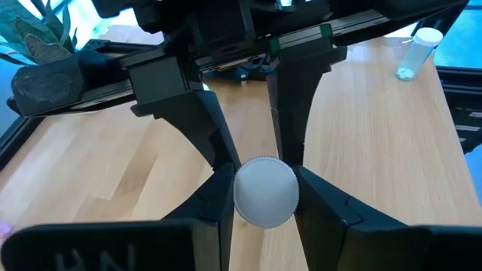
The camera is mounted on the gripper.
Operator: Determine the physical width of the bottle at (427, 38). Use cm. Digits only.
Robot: 2.5
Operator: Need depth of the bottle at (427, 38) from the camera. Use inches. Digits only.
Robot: 10.8
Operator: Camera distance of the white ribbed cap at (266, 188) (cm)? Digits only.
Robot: 9.7
